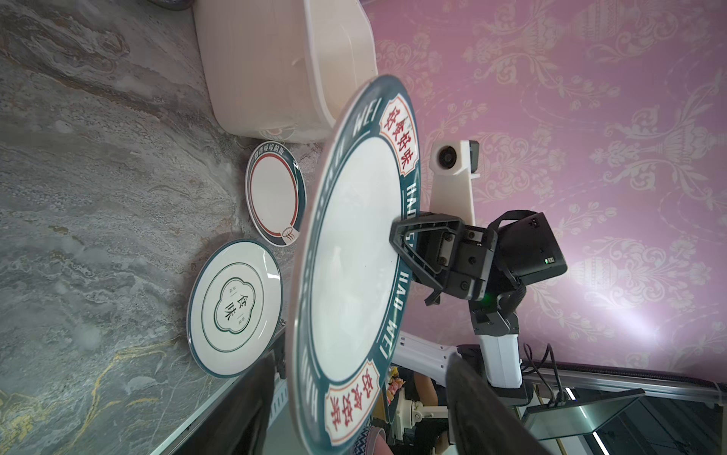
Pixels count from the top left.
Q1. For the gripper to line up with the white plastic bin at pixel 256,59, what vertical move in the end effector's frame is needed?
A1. Nudge it 11.6 cm up.

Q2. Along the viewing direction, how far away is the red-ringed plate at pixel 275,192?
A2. 48.8 cm or so.

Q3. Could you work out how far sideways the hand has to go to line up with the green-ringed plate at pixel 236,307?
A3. 18.2 cm to the left, approximately.

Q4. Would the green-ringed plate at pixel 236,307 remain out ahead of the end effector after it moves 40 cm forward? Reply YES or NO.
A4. NO.

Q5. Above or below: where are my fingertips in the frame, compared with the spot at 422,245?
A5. The fingertips appear below the spot at 422,245 in the frame.

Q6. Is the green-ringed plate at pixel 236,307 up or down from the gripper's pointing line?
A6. Go down.

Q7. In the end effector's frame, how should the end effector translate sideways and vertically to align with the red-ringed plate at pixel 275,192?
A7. Move 15.6 cm to the left and 8.2 cm down.

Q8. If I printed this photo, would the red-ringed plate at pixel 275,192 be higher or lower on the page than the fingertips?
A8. In the photo, the red-ringed plate at pixel 275,192 appears higher than the fingertips.

